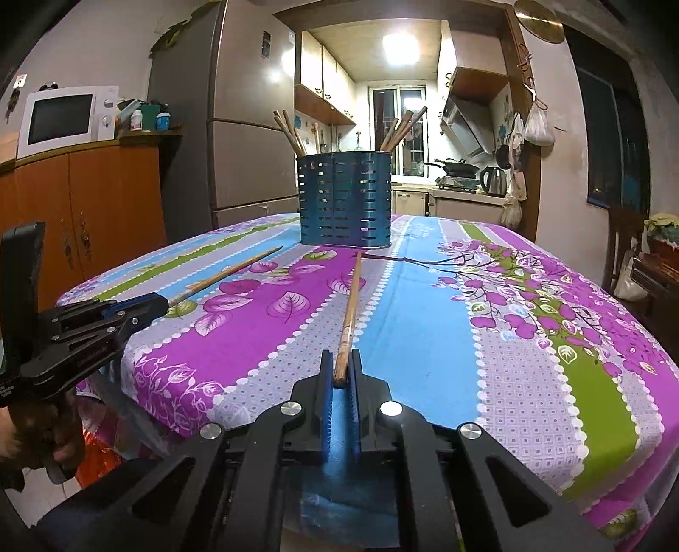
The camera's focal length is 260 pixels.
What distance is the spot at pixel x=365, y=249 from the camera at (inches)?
Approximately 14.5 inches.
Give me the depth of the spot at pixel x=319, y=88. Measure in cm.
Approximately 182.4 centimeters.
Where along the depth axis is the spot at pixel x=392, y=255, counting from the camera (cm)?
Approximately 33.7 centimeters.
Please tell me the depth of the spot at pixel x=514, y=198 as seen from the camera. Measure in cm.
Approximately 113.2 centimeters.
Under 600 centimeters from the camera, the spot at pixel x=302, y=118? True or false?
True.
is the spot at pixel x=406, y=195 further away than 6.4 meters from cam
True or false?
False.
